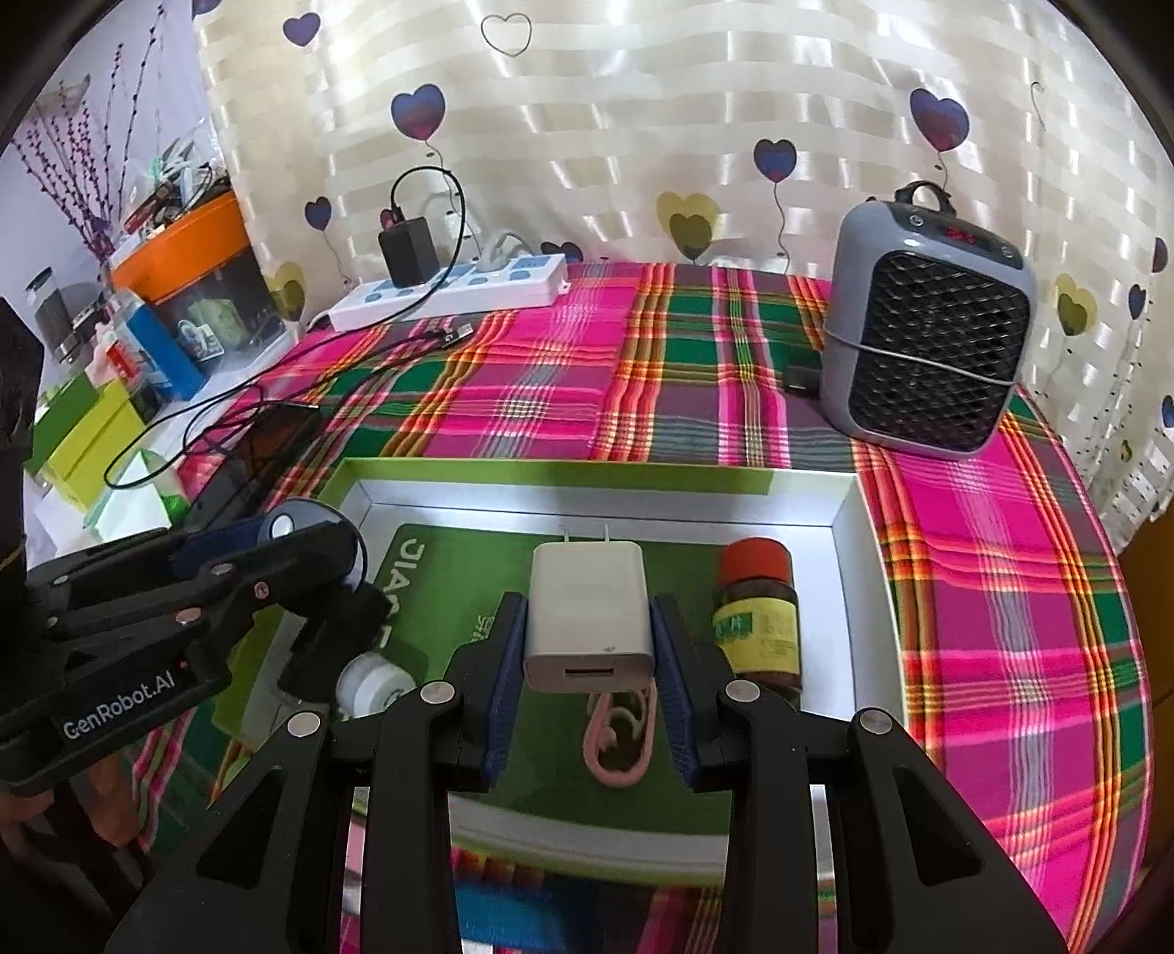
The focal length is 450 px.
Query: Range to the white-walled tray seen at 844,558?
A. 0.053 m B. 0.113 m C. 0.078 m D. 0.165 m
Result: D
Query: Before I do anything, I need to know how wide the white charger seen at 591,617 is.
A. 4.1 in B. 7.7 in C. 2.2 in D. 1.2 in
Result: D
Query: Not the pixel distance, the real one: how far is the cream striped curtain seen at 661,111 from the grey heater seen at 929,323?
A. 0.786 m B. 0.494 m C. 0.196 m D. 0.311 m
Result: D
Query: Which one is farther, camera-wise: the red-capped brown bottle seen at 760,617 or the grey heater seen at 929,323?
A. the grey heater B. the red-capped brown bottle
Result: A
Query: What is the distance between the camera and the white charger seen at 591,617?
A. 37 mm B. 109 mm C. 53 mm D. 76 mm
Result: B
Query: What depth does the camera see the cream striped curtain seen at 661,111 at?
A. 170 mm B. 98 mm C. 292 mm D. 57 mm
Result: C
